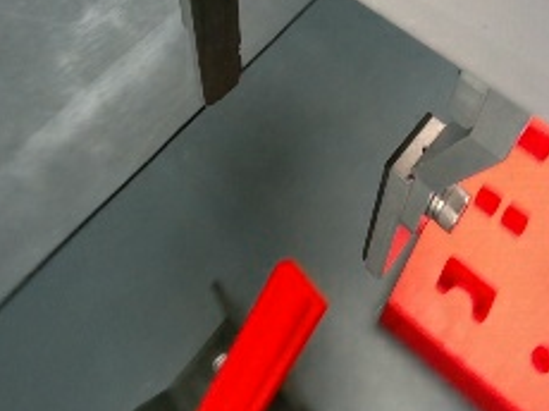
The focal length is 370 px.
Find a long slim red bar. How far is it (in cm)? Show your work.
Location: (290, 309)
Opposite edges: (225, 364), (275, 393)
Size in the image = sqrt((275 - 225)^2 + (393 - 364)^2) = 58 px
Real size: about 4.2 cm
Distance = focal length * real size / size in the image = 370 * 4.2 / 58 = 26.8 cm
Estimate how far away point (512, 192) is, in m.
0.329
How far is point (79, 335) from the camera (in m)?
0.365
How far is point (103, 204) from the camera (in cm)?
41.2
